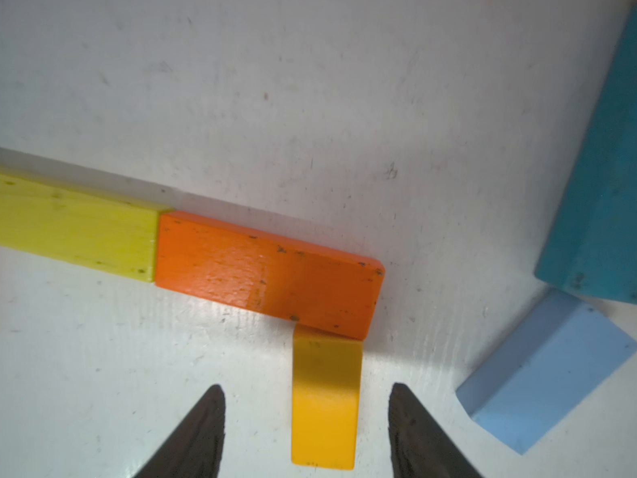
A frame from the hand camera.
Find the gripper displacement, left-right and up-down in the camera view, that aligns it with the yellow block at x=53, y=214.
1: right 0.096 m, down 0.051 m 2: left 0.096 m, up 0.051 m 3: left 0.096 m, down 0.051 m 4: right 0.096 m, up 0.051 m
2: left 0.096 m, up 0.051 m
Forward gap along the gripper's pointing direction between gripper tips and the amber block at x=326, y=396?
0.011 m
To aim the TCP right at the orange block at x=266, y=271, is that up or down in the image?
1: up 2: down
1: up
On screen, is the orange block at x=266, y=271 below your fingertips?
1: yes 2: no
2: no
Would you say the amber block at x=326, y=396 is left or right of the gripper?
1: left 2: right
2: right
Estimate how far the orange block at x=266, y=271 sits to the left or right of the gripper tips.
left 0.013 m
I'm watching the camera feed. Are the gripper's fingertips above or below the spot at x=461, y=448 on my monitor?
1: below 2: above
2: above
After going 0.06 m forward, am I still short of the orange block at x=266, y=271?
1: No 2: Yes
1: No
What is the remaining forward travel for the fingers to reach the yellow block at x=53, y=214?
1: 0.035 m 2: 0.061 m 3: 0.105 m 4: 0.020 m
1: 0.035 m
